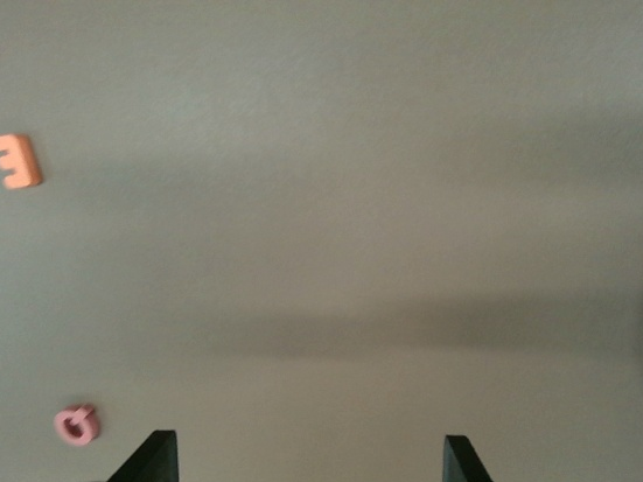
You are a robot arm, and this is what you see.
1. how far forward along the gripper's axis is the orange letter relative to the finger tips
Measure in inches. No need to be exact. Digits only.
5
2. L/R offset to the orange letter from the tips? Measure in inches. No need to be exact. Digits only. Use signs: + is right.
-8
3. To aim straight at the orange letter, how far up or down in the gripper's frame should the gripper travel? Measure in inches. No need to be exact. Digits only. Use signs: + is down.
-5
